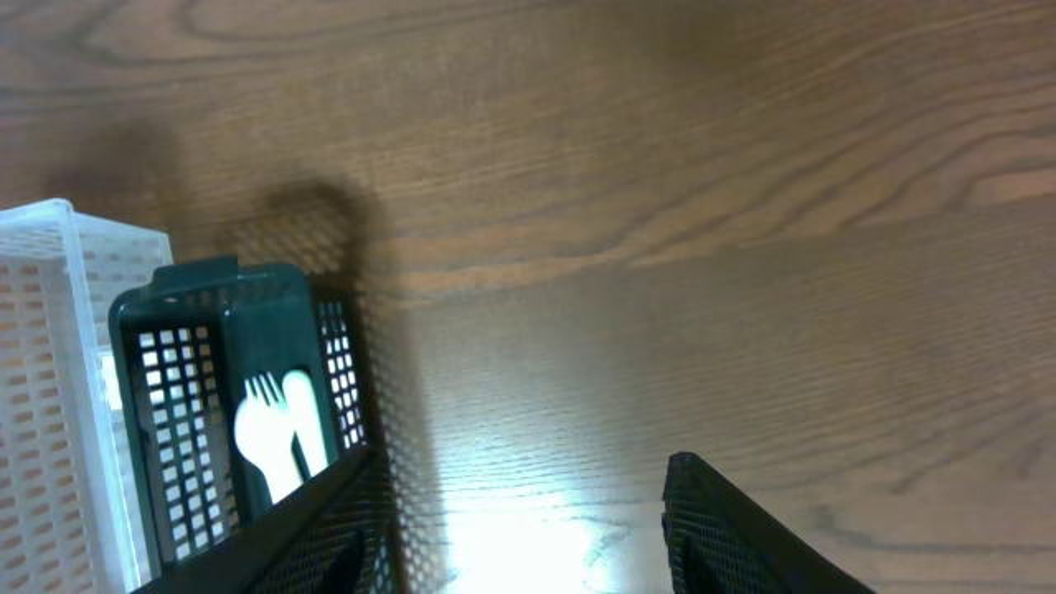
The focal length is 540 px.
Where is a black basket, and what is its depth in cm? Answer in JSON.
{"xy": [225, 322], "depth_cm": 39.5}
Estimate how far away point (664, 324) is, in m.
0.368
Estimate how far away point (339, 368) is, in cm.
34.6
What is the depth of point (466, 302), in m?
0.383
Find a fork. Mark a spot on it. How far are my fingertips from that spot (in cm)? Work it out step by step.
Where the fingertips would meet: pixel (521, 491), depth ≈ 9.5 cm
Fork: pixel (261, 414), depth ≈ 38.6 cm
Ahead = object depth - fingertip depth = 38.6 - 9.5 = 29.1 cm
Right of the fingertips ≈ -18.9 cm
Down from the fingertips ≈ 5.2 cm
Distance = √(ahead² + right² + down²) = √(29.1² + (-18.9)² + 5.2²) = 35.1 cm
